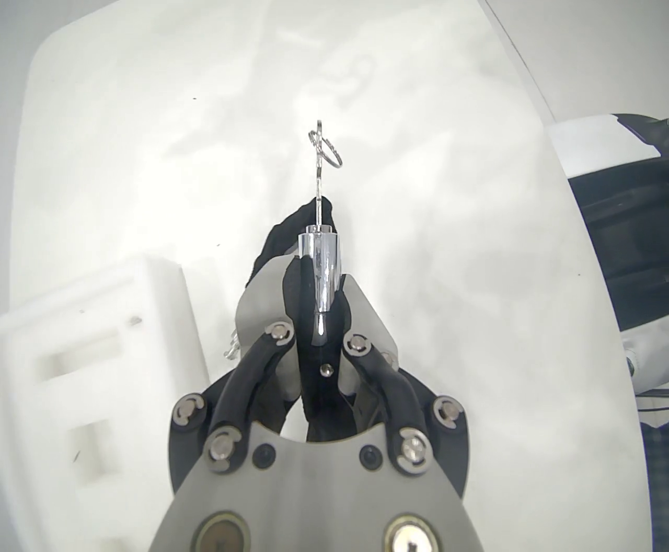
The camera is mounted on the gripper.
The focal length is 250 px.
(1) Can you measure the chrome lock barrel located at [320, 272] to the white table located at [470, 209]? [centimeters]
Solution: 18.8 cm.
(2) Report the depth value at the chrome lock barrel located at [320, 272]. [centimeters]
Solution: 10.8 cm.
(3) closest to cam between the white table located at [470, 209] and the point at [310, 254]?
Solution: The point at [310, 254].
(4) camera to the point at [532, 33] distance pls
[centimeters]
Solution: 91.3 cm.
(5) Distance of the point at [226, 176] from the lens? [centimeters]
Solution: 25.1 cm.
(6) Estimate how far from the lens the point at [200, 236] is. [centimeters]
Solution: 24.4 cm.
(7) How far into the scene is the point at [427, 118], counting from the camera? [centimeters]
Solution: 23.9 cm.
(8) How far into the scene is the point at [246, 198], counting from the camera? [centimeters]
Solution: 24.5 cm.
